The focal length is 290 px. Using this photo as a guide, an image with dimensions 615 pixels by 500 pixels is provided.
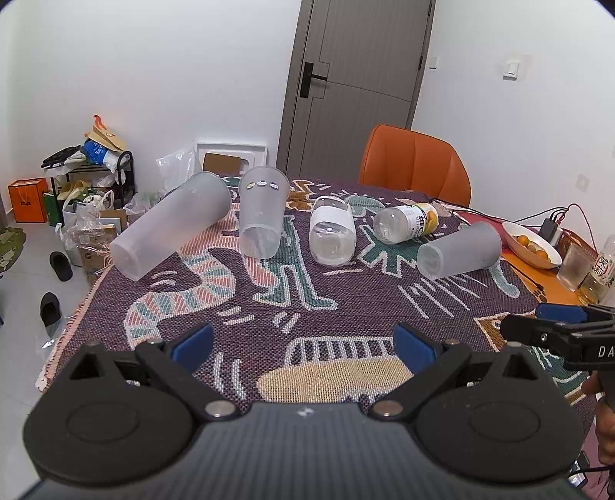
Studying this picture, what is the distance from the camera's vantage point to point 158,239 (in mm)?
322

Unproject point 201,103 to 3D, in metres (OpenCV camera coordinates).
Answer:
(-0.646, -0.962, 1.524)

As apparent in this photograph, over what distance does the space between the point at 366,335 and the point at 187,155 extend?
1.628 meters

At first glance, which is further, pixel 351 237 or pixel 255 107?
pixel 255 107

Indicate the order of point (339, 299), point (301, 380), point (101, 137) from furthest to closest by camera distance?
1. point (101, 137)
2. point (339, 299)
3. point (301, 380)

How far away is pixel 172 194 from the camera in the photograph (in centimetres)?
35.7

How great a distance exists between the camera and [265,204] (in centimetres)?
38.6

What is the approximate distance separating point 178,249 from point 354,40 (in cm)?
176.5

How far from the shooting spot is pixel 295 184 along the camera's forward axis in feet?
2.121

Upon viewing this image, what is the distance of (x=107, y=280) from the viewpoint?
0.975ft

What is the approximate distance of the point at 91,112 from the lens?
4.404ft

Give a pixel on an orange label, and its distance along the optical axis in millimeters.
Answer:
(407, 223), 449 millimeters

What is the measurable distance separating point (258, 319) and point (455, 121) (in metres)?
1.585

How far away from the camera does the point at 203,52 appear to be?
4.367 feet

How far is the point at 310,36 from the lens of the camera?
135.8 centimetres

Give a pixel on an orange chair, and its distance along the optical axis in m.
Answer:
(415, 165), 0.976 m

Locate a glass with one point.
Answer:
(574, 265)

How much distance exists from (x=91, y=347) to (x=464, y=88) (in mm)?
1747

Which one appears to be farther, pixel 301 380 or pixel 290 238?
pixel 290 238

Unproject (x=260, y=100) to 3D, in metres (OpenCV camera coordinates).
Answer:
(-0.282, -0.980, 1.580)
